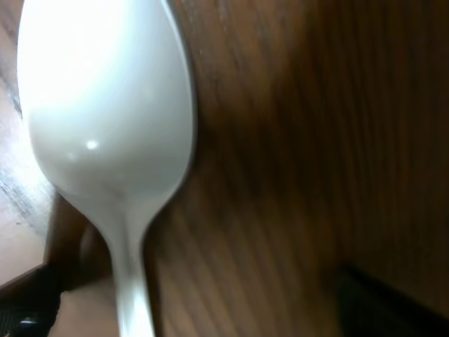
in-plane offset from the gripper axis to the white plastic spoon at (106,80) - Left 2cm, up 6cm
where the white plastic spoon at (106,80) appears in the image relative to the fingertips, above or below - Above
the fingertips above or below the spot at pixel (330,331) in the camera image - Above
